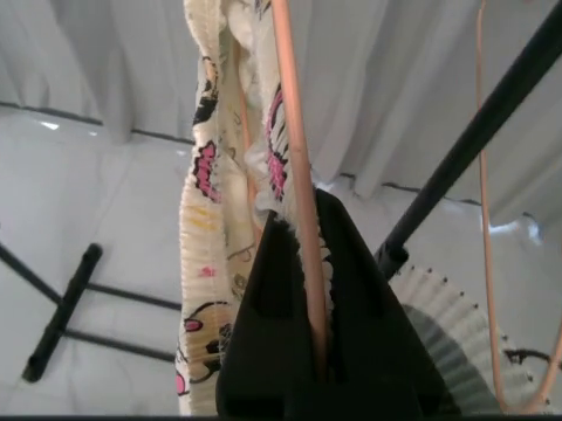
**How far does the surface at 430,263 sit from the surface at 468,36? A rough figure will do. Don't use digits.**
Two feet

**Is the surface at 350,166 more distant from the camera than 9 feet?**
Nope

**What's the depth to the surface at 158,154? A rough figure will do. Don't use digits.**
Four feet

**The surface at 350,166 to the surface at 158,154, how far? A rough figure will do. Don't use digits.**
Two feet

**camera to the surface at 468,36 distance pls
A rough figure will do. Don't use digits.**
Three feet

